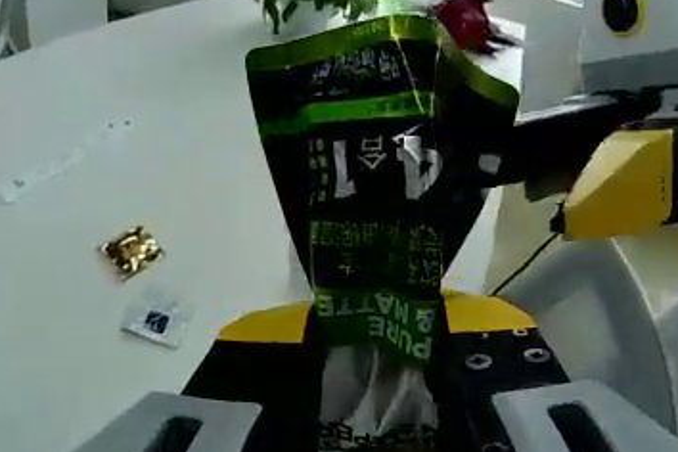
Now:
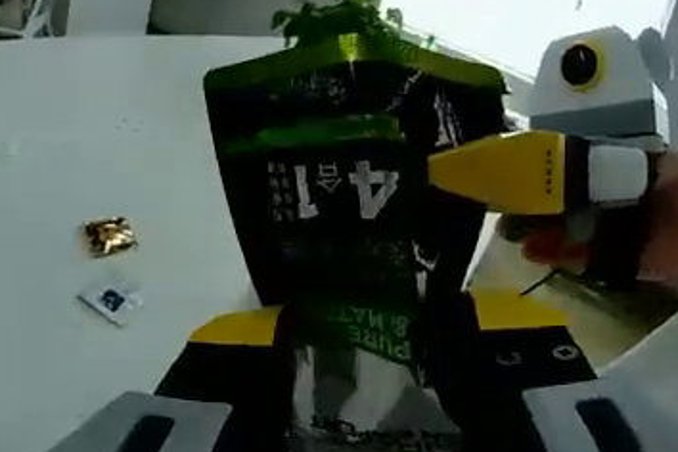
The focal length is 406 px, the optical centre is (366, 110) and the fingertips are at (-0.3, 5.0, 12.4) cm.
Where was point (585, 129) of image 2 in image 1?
[636, 79]
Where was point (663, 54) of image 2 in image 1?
out of view
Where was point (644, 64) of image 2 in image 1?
out of view
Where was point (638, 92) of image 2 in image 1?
out of view
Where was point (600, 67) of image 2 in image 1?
[642, 12]
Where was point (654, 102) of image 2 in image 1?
out of view
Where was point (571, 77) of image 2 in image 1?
[614, 23]
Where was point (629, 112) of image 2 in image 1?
out of view
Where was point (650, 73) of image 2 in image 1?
out of view
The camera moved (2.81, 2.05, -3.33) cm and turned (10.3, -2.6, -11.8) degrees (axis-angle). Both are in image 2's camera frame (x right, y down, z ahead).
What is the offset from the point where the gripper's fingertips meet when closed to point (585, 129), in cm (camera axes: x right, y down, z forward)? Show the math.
Same point in image 1: (636, 79)
Lens distortion: too large to triangulate
Depth: about 19.3 cm
Right of the camera: about 11.6 cm
Down from the camera: about 1.0 cm
Offset = (right, down, depth) - fingertips = (11.6, 1.0, 19.3) - (-0.3, 5.0, 12.4) = (11.9, -4.0, 6.9) cm
Would closing now pinch that exact spot? no
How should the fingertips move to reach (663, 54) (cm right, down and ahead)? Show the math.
Same point in image 1: out of view, so can't triangulate
Depth: about 18.2 cm
Right of the camera: about 16.8 cm
Down from the camera: about -3.1 cm
Offset = (right, down, depth) - fingertips = (16.8, -3.1, 18.2) - (-0.3, 5.0, 12.4) = (17.1, -8.1, 5.8) cm
Would closing now pinch that exact spot? no
